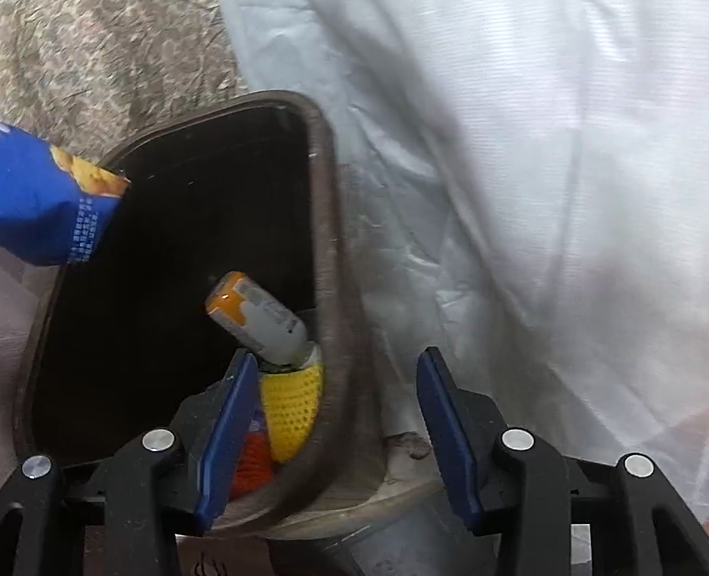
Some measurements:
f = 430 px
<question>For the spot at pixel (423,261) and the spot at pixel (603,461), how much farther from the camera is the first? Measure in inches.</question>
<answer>9.4</answer>
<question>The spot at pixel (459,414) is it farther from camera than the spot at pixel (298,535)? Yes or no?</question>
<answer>No.</answer>
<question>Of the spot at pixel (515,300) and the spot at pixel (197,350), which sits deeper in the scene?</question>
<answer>spot at pixel (197,350)</answer>
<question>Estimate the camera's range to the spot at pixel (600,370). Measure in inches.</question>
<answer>5.4</answer>
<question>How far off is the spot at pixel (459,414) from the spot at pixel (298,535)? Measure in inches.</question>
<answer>17.7</answer>
